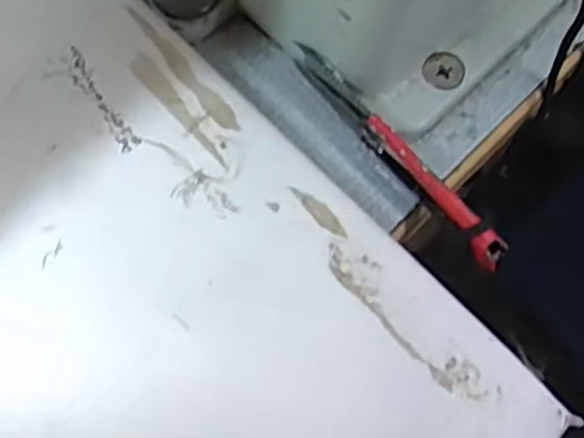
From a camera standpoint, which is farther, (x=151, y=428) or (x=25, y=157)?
(x=25, y=157)

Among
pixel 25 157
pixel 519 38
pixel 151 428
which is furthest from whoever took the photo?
pixel 519 38

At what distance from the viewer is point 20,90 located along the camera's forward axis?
0.942 feet

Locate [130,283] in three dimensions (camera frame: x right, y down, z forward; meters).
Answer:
(-0.054, 0.022, 0.266)

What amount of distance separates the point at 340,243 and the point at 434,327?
0.042 m

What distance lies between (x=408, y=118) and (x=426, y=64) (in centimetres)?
2.3

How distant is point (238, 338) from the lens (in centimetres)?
26.1

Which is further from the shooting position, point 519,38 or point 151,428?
point 519,38

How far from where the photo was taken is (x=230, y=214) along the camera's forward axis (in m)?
0.274

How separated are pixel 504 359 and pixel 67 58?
0.613 ft

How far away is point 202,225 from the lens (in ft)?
0.895

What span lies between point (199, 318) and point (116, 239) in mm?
40

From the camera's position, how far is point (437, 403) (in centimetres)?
25.3

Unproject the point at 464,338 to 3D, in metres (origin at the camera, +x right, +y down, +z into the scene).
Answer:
(0.057, 0.040, 0.260)

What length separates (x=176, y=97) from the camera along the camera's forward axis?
285 mm

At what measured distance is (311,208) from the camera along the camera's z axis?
27.4 cm

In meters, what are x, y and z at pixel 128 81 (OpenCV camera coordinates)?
(-0.059, -0.050, 0.288)

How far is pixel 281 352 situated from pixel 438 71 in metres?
0.122

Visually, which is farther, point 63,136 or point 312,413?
point 63,136

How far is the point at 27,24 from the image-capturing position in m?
0.295

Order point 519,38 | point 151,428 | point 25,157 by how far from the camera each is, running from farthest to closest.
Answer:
point 519,38 → point 25,157 → point 151,428

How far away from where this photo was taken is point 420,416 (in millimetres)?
252

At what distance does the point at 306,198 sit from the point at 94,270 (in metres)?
0.075
